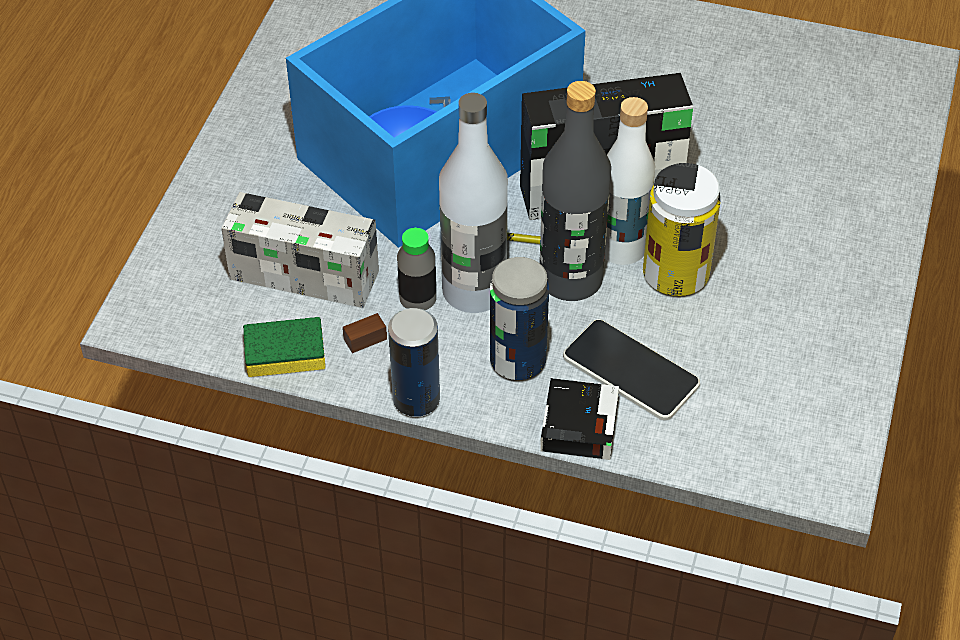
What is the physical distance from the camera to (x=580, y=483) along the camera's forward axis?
2843mm

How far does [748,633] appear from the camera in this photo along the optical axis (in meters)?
1.452

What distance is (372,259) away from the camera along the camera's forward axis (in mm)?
2081

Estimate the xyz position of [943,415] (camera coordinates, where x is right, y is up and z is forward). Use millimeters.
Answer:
(761, -157, 2926)

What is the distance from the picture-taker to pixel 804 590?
4.590ft

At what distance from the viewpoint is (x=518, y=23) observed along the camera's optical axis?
2.230 metres

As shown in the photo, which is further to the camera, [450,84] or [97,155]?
[97,155]

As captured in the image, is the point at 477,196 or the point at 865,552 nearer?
the point at 477,196

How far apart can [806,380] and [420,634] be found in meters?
0.623

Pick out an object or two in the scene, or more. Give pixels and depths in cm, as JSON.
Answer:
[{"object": "bottle", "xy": [416, 270], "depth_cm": 202.9}, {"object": "box", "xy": [579, 419], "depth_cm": 195.1}]

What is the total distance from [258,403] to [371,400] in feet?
3.201

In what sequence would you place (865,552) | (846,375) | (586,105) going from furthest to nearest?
(865,552) > (846,375) > (586,105)

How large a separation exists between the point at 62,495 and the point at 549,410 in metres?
0.573

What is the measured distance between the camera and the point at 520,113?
215.4 centimetres

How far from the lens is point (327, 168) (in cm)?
218.8

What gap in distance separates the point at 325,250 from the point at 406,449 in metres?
0.909

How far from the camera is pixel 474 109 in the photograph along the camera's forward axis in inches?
73.57

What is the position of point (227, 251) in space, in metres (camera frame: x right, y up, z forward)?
(-0.294, 0.080, 2.077)
